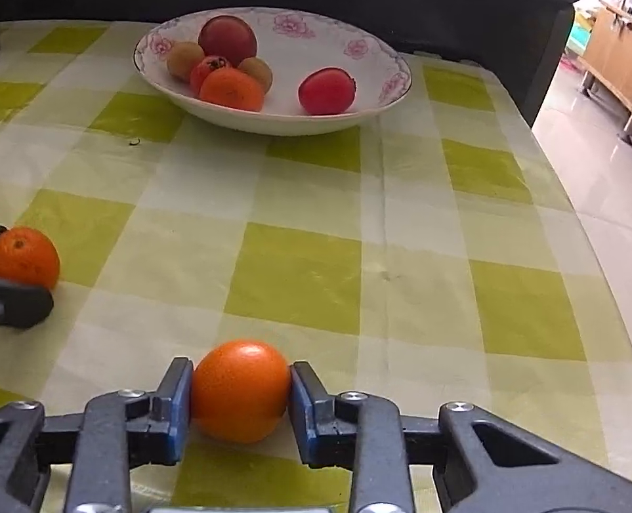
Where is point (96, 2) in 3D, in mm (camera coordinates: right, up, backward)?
(-195, 239, -378)

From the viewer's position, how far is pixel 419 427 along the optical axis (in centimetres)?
9.5

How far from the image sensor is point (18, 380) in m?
0.150

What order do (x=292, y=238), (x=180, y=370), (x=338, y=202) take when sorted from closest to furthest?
(x=180, y=370) → (x=292, y=238) → (x=338, y=202)

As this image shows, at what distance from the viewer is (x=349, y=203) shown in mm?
253

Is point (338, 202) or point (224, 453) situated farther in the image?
point (338, 202)

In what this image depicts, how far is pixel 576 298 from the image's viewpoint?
227 millimetres

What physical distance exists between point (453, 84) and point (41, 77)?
32.5 centimetres

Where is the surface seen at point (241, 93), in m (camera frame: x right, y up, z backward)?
(-0.039, 0.090, -0.257)

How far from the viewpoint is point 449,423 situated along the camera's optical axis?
0.088 metres

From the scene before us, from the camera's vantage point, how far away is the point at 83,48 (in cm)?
34.8

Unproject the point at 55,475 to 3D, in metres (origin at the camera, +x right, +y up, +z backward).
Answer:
(-0.075, -0.066, -0.119)

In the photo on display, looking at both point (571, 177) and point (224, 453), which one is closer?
point (224, 453)

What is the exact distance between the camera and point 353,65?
34.8 centimetres

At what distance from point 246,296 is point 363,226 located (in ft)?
0.243

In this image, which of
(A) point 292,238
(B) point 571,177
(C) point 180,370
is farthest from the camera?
(B) point 571,177

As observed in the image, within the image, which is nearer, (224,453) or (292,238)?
(224,453)

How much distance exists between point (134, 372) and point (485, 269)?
0.168 metres

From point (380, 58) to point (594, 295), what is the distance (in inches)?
8.53

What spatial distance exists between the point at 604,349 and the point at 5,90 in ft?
1.334

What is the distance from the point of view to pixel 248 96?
258mm

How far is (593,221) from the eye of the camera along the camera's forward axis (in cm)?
91.7

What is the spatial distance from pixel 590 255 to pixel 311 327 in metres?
0.177
